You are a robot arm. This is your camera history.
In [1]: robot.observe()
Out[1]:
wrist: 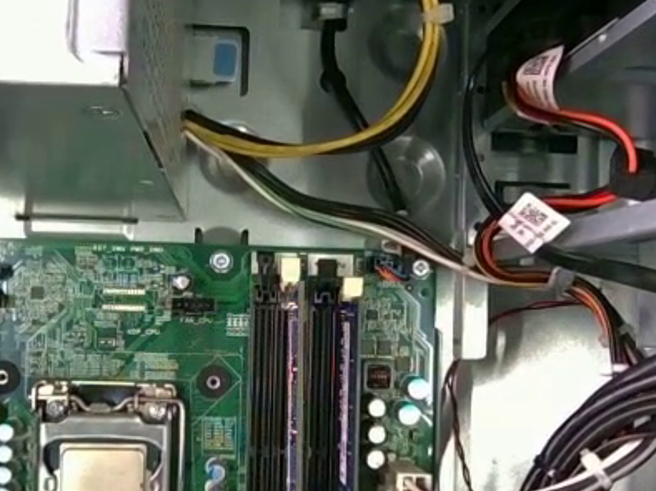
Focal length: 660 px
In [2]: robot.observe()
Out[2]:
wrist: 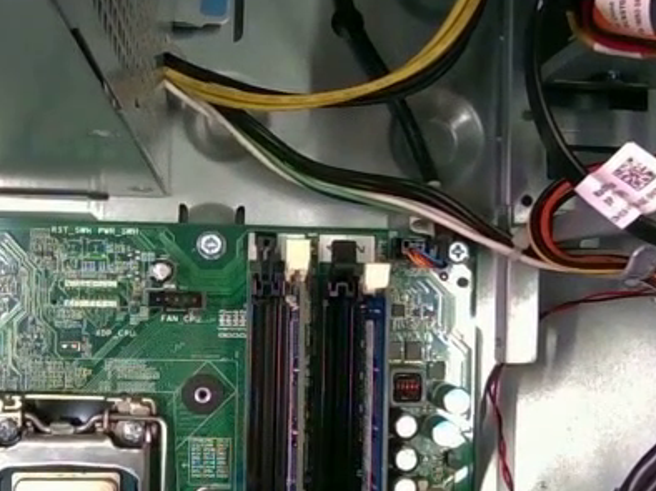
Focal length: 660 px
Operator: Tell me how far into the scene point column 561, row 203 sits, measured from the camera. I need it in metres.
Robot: 0.177
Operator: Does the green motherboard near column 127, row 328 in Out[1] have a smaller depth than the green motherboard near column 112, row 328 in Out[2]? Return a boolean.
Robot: false
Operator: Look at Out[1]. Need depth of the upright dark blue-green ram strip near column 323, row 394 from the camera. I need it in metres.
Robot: 0.227
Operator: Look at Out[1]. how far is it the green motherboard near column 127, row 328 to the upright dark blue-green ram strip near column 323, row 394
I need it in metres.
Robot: 0.074
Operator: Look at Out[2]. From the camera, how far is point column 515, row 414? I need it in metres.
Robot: 0.214
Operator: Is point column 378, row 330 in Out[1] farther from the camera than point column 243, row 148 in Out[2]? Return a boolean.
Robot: true
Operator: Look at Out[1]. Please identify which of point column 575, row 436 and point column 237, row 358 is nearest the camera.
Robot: point column 575, row 436
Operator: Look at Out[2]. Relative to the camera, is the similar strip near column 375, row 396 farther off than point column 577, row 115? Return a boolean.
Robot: false
